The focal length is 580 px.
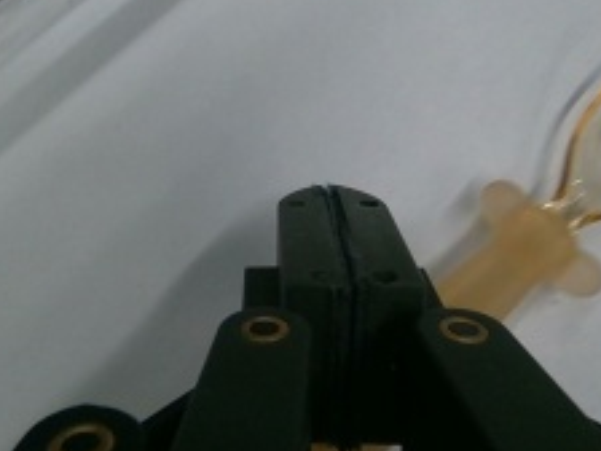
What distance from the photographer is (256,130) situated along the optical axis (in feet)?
0.421

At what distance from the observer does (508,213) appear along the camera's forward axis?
0.407 ft

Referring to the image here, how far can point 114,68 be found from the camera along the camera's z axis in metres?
0.131

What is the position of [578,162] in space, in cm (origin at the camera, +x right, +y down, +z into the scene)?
(6.1, -1.4, 13.0)

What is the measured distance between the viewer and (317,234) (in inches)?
3.51

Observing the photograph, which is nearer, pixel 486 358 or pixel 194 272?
pixel 486 358

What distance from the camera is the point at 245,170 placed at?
125 mm

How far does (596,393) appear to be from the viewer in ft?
0.382

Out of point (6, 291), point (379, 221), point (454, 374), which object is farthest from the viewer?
point (6, 291)

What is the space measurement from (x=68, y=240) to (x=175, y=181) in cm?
2.5

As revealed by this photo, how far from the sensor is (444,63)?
13.5cm

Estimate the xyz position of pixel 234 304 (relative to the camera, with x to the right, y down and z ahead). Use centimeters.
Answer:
(-1.3, 1.6, 11.7)

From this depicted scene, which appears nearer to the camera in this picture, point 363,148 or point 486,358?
point 486,358

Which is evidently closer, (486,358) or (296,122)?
(486,358)

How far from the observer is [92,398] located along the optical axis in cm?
11.1

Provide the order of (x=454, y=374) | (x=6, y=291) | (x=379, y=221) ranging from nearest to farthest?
1. (x=454, y=374)
2. (x=379, y=221)
3. (x=6, y=291)

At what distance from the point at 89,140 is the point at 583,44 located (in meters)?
0.117

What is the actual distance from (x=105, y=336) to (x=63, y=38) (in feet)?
0.230

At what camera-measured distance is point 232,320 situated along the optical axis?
7.3cm

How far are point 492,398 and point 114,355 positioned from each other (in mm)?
78

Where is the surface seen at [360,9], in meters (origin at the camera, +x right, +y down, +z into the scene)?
(0.014, -0.052, 0.138)

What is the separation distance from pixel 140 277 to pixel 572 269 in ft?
0.291

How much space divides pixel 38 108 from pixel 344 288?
0.088 meters
